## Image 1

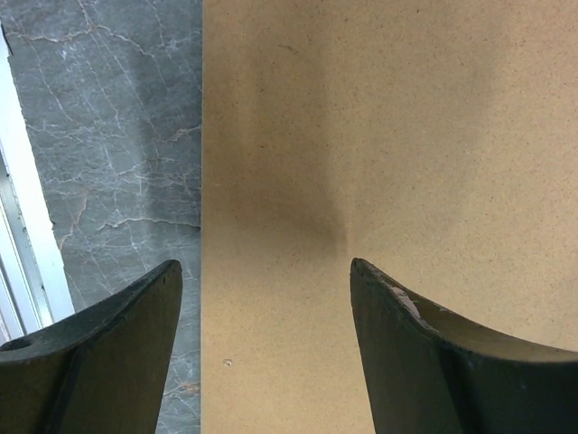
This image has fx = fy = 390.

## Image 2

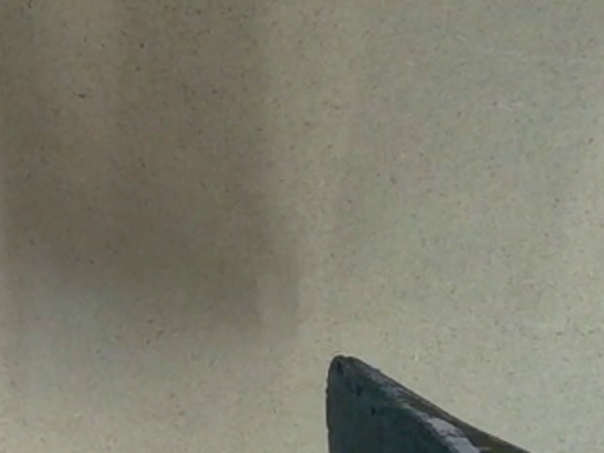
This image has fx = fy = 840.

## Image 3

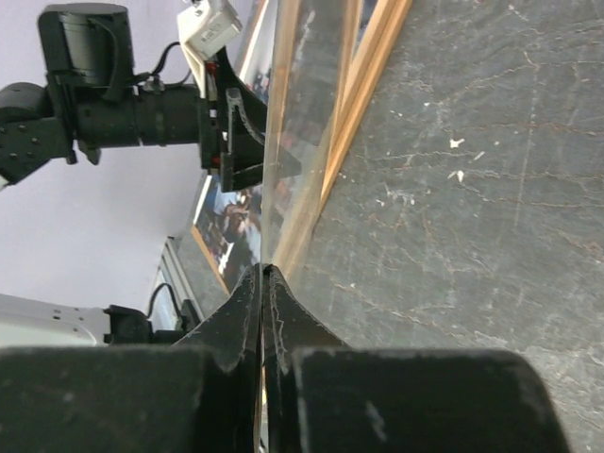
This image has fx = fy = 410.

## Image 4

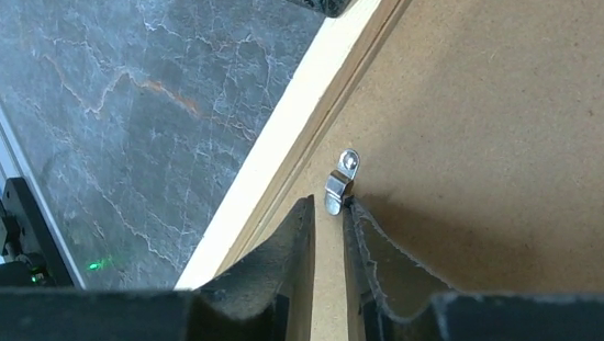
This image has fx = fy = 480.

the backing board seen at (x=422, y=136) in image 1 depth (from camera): 14.2 cm
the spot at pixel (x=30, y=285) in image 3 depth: 76.3 cm
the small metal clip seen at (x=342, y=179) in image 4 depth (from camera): 15.2 cm
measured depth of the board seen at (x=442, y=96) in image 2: 15.8 cm
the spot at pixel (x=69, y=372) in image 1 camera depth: 6.3 cm
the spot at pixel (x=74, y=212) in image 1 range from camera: 15.7 cm
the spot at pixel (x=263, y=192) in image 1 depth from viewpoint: 15.2 cm
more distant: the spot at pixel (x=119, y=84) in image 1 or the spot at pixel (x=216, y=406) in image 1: the spot at pixel (x=216, y=406) in image 1
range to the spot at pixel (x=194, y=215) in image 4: 23.5 cm
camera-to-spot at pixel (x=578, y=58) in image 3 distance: 24.1 cm
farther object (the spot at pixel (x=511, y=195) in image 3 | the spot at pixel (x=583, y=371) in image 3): the spot at pixel (x=511, y=195) in image 3
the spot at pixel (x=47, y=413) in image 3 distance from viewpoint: 2.9 cm
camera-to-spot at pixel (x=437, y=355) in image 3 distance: 3.4 cm
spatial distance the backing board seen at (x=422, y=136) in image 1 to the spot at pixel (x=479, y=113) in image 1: 2.0 cm
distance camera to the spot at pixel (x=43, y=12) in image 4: 34.5 cm
